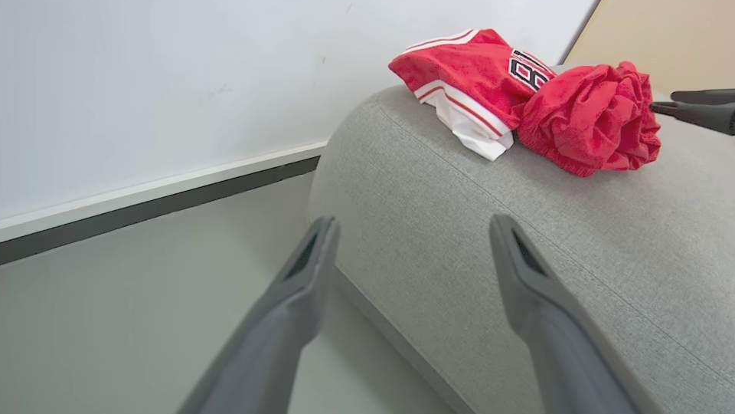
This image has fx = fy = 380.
Between pixel x=733, y=363 and pixel x=254, y=146, the one that comes first in depth is pixel x=733, y=363.
The camera sees pixel x=732, y=51 at a depth of 102.6cm.
The distance separating pixel x=513, y=116 and pixel x=221, y=373 is roughly 37.2cm.
Pixel x=513, y=116 lies at roughly 37.0cm from the camera.
Measured from the camera, the farther of pixel x=221, y=373 and pixel x=25, y=322 is pixel x=25, y=322.
Pixel x=317, y=362 appears at a camera distance of 52.7cm.
